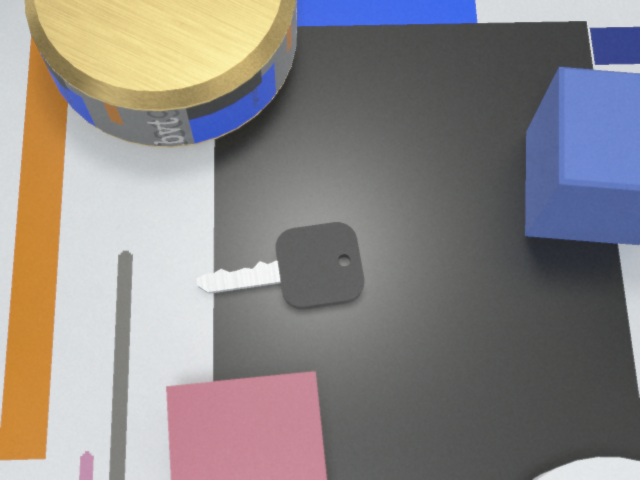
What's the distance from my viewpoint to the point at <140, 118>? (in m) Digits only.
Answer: 0.291
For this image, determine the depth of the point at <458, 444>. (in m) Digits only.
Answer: 0.285
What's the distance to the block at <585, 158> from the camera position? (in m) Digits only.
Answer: 0.266
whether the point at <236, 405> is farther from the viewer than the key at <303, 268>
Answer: no
